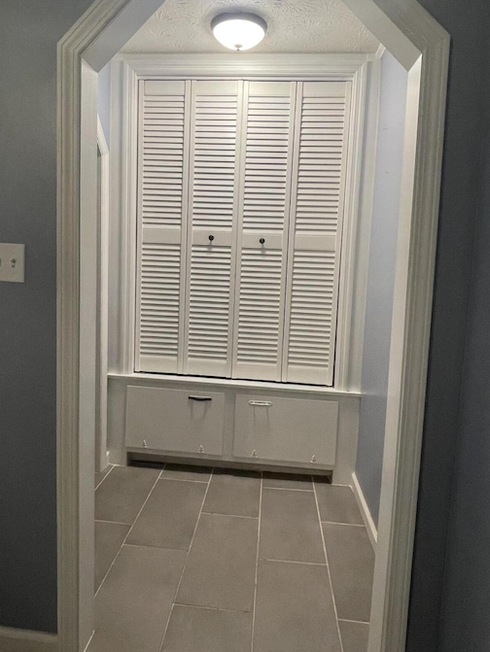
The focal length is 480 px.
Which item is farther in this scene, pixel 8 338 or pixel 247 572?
pixel 247 572

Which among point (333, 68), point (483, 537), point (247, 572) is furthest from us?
point (333, 68)

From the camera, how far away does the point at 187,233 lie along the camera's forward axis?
9.41ft

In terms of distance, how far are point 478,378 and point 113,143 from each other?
7.91 feet

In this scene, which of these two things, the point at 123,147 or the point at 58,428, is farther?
the point at 123,147

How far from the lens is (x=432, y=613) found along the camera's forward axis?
4.87ft

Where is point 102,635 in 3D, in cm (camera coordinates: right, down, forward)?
(-50, 108, 173)

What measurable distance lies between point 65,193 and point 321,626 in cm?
176

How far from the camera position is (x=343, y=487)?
293 cm

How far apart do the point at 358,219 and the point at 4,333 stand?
200cm

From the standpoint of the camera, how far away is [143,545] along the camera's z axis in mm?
2260

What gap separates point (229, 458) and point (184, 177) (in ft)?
5.70

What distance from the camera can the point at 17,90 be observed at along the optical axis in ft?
4.43

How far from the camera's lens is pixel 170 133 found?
2.81 metres

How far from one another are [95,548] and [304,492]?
3.93 ft

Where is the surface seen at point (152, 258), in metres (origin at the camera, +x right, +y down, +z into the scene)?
(-0.58, -0.42, 2.92)

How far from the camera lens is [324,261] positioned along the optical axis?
9.32ft

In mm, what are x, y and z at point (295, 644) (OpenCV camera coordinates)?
(172, 1107, 1740)

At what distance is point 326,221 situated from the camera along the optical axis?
280cm

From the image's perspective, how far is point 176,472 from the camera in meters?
3.00

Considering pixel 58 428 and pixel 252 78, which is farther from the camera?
pixel 252 78

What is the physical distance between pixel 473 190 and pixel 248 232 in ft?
5.46

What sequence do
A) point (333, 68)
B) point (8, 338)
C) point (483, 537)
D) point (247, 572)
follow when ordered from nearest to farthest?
point (483, 537)
point (8, 338)
point (247, 572)
point (333, 68)
